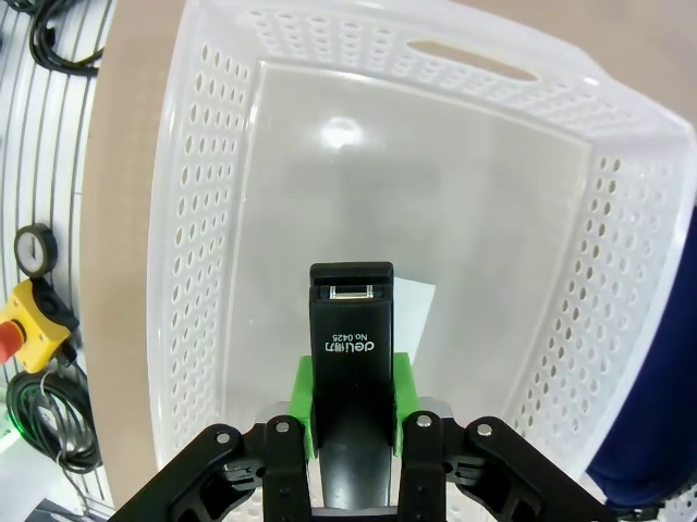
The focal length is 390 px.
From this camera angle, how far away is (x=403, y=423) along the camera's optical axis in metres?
0.106

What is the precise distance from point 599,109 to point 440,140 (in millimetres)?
82

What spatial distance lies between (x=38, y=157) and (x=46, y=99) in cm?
6.3

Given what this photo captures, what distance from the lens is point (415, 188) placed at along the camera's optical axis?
0.648ft

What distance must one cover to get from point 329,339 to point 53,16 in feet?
1.471

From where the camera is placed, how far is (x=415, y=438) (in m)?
0.098

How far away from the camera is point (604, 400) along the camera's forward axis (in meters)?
0.159

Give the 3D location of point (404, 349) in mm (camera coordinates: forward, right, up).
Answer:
(223, 32, -46)

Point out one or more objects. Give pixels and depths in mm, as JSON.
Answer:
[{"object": "black stapler", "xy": [351, 338], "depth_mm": 117}, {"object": "small white label", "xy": [413, 301], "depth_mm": 215}, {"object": "yellow stop button", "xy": [32, 327], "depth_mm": 312}]

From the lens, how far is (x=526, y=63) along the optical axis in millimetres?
121

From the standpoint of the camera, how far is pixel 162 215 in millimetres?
130

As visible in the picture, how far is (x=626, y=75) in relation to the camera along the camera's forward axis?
17.7cm

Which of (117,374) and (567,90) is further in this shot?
(117,374)

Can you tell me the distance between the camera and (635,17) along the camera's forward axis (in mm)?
165

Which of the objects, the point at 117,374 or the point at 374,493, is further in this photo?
the point at 117,374

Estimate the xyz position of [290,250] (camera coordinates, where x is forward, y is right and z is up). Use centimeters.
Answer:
(20.8, -3.1, 1.0)

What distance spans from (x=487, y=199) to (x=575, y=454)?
146 millimetres

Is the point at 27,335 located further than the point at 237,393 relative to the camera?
Yes
